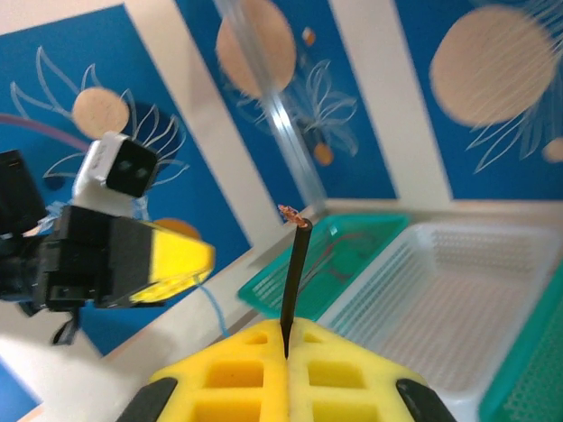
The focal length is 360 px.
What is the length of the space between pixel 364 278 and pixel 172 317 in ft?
1.48

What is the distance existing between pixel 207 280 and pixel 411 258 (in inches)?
18.47

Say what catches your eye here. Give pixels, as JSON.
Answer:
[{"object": "black cable", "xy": [295, 266]}]

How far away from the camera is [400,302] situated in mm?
660

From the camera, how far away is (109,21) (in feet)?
2.35

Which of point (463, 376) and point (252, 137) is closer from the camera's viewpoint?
point (463, 376)

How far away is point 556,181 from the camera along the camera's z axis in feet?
1.77

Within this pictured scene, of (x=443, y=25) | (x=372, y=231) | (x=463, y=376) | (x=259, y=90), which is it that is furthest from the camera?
(x=259, y=90)

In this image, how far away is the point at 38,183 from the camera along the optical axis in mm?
659

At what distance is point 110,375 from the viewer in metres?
0.74

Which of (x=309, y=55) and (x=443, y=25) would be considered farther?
(x=309, y=55)

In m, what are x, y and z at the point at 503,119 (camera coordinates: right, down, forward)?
(0.346, -0.143, 0.549)

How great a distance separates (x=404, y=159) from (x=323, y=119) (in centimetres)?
22.2

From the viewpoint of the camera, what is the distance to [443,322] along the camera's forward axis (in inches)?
23.34

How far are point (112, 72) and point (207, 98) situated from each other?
207 millimetres

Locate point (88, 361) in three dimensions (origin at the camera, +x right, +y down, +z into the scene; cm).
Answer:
(-39.3, 30.7, 71.5)

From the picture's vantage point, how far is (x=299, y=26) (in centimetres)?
75.3

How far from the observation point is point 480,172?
0.62 metres
